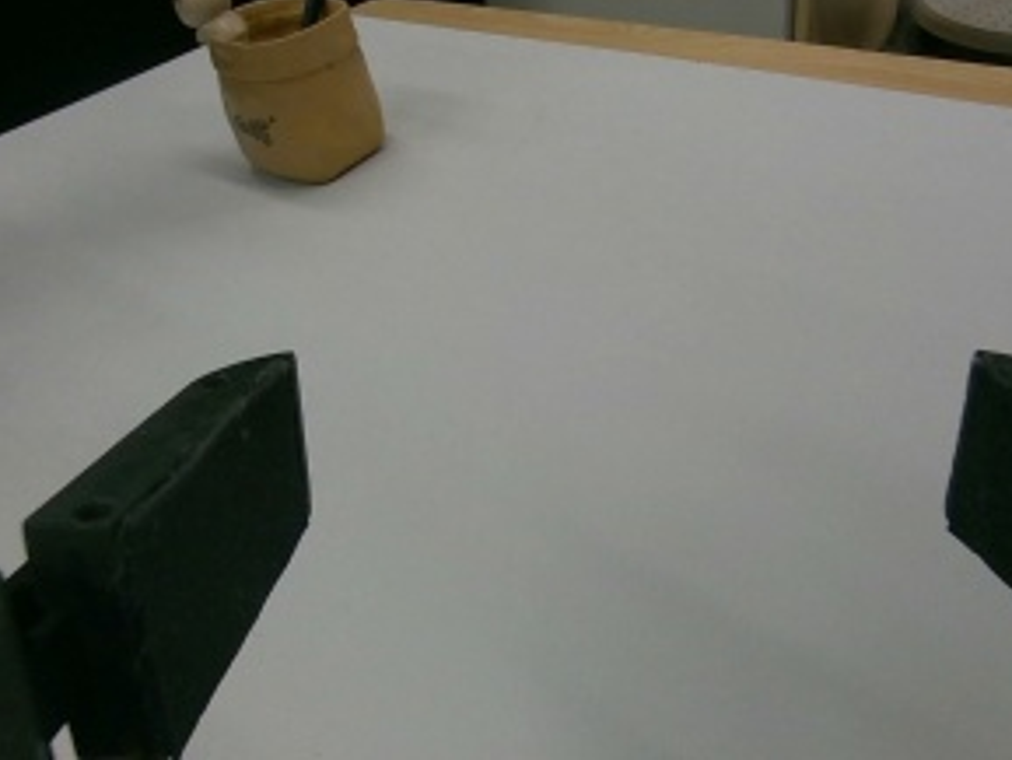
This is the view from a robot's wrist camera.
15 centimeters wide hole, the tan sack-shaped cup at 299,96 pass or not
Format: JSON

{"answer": true}

